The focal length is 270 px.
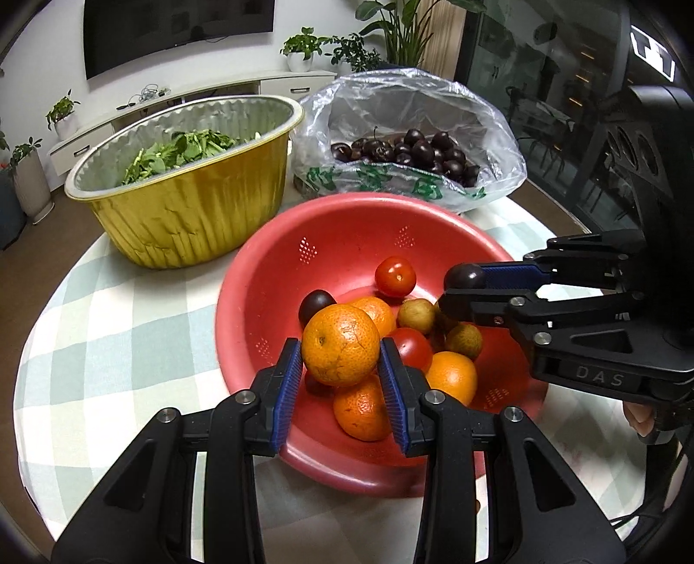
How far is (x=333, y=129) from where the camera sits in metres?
0.302

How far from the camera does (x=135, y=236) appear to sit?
0.167 m

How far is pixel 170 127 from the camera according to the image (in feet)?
0.862

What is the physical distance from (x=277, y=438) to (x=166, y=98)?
1845 mm

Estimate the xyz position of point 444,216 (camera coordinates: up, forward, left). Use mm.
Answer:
(47, 192, -82)

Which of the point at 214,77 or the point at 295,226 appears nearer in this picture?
the point at 295,226

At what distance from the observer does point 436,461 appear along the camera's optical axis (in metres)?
0.053

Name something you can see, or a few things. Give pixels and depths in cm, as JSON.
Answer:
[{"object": "red colander", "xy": [277, 277], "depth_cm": 16.7}]

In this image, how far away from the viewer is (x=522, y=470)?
41 mm

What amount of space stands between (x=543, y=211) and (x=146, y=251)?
78.24 inches

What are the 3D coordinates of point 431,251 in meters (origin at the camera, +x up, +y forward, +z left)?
(0.021, 0.205, -0.075)

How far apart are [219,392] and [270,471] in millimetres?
59

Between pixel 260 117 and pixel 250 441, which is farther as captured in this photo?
pixel 260 117

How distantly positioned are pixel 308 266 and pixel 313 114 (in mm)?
148

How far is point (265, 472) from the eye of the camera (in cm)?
11.9

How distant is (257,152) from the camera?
167 mm

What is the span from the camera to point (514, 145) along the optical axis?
21.9 cm

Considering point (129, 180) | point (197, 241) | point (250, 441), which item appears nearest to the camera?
point (250, 441)
